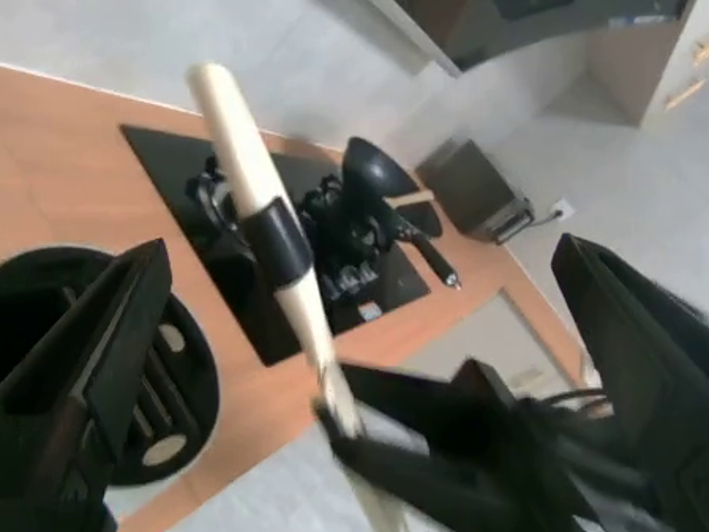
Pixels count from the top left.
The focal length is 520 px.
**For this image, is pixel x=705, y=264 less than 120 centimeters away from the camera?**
no

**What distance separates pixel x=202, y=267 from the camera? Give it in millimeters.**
654 millimeters

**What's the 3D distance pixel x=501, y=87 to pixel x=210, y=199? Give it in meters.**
1.292 meters

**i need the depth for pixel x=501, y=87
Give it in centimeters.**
172.1 centimeters

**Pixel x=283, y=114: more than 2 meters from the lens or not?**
no

